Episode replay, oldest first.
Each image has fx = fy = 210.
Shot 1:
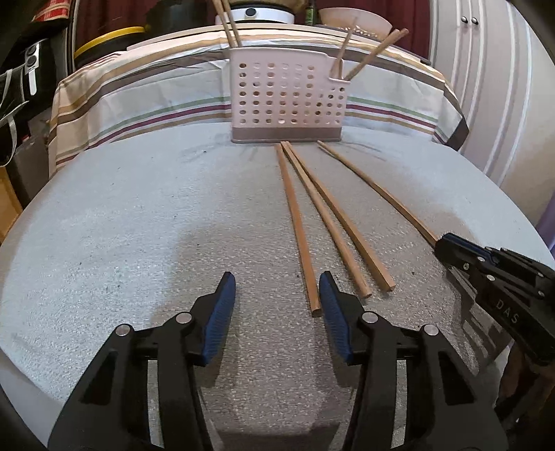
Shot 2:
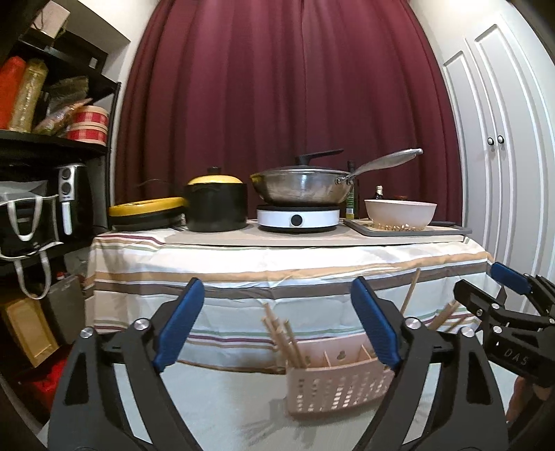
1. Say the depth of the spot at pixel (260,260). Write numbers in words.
Nineteen inches
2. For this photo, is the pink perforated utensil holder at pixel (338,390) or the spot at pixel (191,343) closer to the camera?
The pink perforated utensil holder at pixel (338,390)
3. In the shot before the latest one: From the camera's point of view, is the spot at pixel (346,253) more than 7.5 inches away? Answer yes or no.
No
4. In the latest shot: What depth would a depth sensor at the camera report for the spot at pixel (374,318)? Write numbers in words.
Four inches
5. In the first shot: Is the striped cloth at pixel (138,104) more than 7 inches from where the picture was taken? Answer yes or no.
Yes
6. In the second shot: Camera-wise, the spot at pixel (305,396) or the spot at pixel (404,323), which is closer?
The spot at pixel (404,323)
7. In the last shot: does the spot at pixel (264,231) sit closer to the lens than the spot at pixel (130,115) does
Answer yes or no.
Yes
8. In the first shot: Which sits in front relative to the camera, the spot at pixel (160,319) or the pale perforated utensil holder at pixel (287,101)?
The spot at pixel (160,319)
